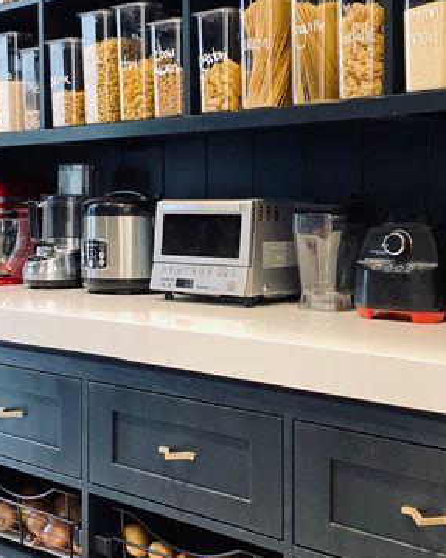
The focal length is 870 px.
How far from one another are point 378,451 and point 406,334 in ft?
0.84

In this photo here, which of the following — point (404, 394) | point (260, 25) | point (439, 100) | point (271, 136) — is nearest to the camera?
point (404, 394)

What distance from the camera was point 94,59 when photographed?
2170 mm

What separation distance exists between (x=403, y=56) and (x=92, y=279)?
0.94 m

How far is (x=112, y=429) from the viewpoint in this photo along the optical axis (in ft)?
5.55

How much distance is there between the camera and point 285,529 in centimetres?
142

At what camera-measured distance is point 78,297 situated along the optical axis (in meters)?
2.10

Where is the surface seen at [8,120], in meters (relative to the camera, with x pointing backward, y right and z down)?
(-2.43, -0.60, -0.44)

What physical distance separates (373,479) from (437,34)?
79cm

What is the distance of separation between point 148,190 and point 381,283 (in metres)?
0.99

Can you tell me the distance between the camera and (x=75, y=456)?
177 cm

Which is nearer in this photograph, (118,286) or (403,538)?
(403,538)

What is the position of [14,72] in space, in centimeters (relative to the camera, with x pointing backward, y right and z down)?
(-245, -59, -58)

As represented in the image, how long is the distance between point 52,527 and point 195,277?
24.5 inches

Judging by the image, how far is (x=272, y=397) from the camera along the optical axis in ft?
4.67

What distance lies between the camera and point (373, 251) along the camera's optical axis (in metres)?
1.70

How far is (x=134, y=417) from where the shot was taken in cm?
165

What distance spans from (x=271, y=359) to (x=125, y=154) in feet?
4.26

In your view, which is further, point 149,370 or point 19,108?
point 19,108

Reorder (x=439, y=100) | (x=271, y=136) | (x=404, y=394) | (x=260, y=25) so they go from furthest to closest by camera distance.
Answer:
(x=271, y=136), (x=260, y=25), (x=439, y=100), (x=404, y=394)

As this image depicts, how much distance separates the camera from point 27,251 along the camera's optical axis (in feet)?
8.31

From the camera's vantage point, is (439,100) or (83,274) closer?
(439,100)

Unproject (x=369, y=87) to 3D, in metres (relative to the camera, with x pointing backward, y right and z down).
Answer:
(-1.66, 0.28, -0.37)
